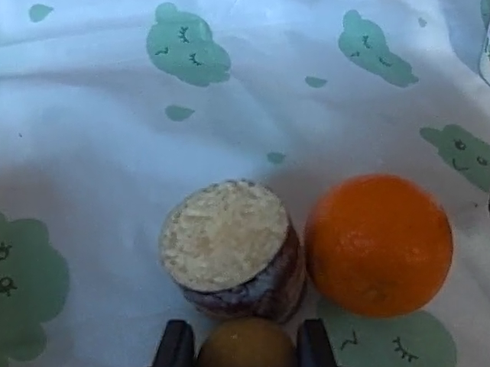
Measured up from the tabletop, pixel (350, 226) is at 3.5 cm.
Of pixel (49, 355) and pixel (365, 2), pixel (365, 2) is higher.
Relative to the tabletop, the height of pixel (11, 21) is 2.4 cm.
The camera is 12.9 cm above the tabletop.
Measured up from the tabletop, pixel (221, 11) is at 1.5 cm.
